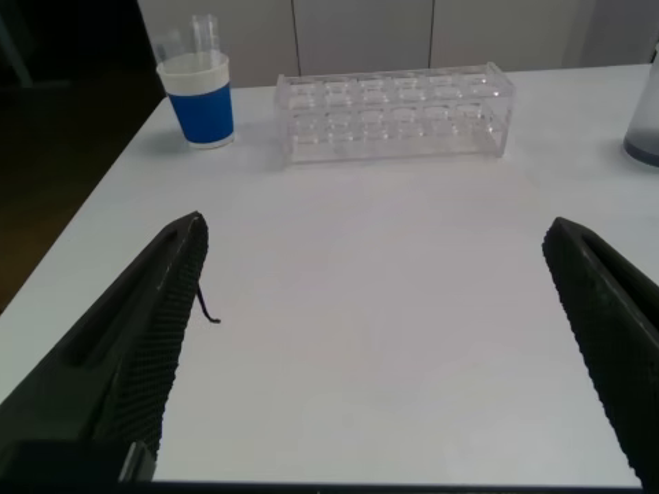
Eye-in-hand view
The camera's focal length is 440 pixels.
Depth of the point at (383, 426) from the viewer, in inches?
10 in
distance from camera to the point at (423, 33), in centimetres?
129 cm
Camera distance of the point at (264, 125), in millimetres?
561 mm
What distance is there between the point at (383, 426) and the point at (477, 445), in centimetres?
5 cm
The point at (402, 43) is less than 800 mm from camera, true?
no
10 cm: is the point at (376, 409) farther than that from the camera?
yes
